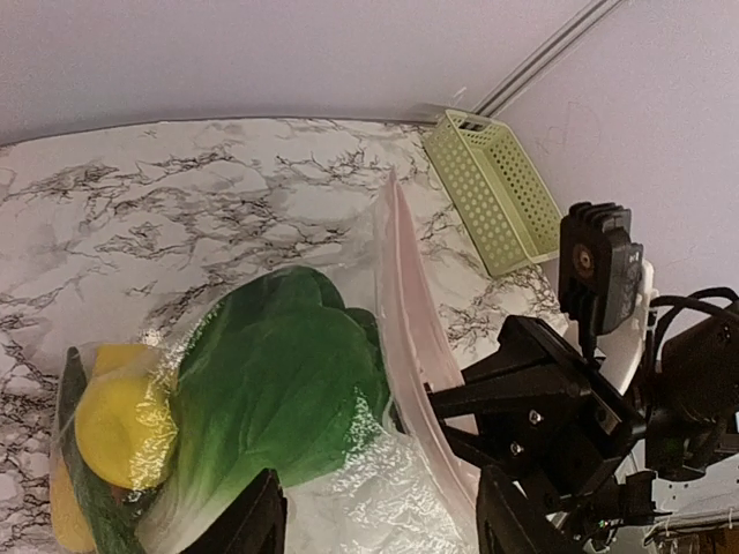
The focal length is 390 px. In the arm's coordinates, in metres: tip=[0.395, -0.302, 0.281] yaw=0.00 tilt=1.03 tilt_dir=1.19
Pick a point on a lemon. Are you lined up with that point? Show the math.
Lemon: pixel (124, 424)
Where the gripper would land if lowered straight down: (219, 471)
Offset right in the image ≈ -0.077 m
Offset up in the image ≈ 0.020 m
Image right, in the arm's axes = (cos(yaw), sin(yaw)) = (cos(0.00), sin(0.00)) = (1.000, 0.000)
Image up, in the arm's axes = (-sin(yaw), cos(yaw)) = (0.000, 1.000)
Move = offset right × image right + offset up × image up = -0.077 × (1.000, 0.000) + 0.020 × (0.000, 1.000) = (-0.077, 0.020) m
Goal = tip + move = (0.395, -0.302) + (-0.077, 0.020) = (0.318, -0.282) m
Distance to move = √((-0.077)² + 0.020²) = 0.080 m
Lined up (within 0.02 m)? 0.080 ≥ 0.02, so no
